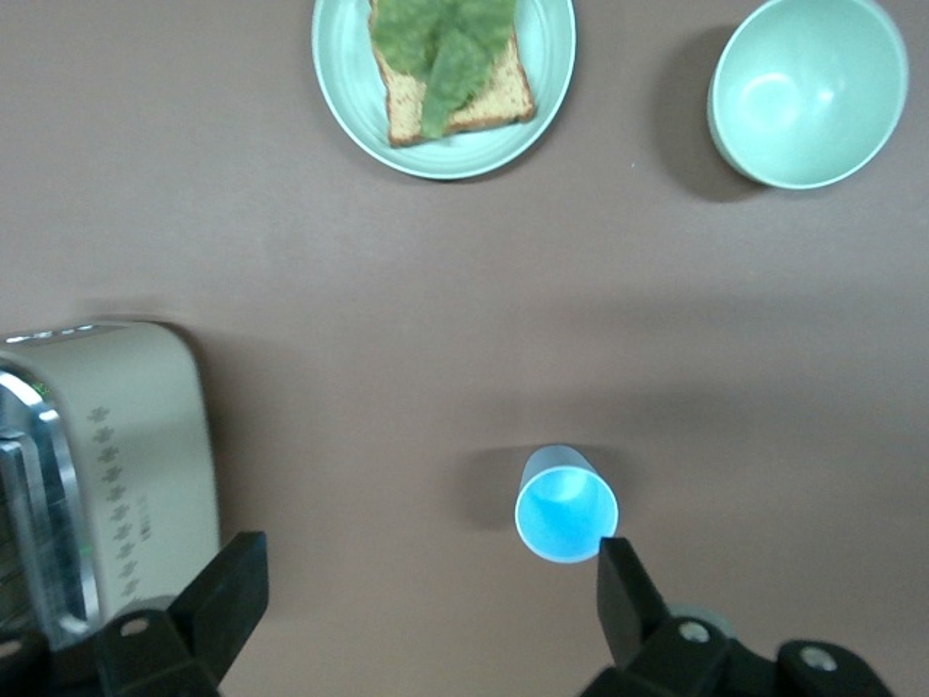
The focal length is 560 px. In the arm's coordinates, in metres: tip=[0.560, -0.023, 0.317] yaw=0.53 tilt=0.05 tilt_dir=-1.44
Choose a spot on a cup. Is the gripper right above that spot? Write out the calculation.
Cup: at (566, 507)
Going straight down, the gripper lands at: (464, 376)
Gap right in the picture ≈ 0.089 m
Gap up in the picture ≈ -0.118 m
Picture right, in the arm's axes = (cos(yaw), sin(yaw)) = (cos(0.53), sin(0.53)) = (0.863, 0.506)
Picture up, in the arm's axes = (-sin(yaw), cos(yaw)) = (-0.506, 0.863)
Move = gap right * picture right + gap up * picture up = 0.089 * (0.863, 0.506) + (-0.118) * (-0.506, 0.863) = (0.137, -0.057) m
New position = tip + move = (0.560, -0.023) + (0.137, -0.057) = (0.697, -0.080) m
Distance to move = sqrt(0.137^2 + (-0.057)^2) = 0.148 m
Lined up (within 0.02 m)? 0.148 >= 0.02, so no
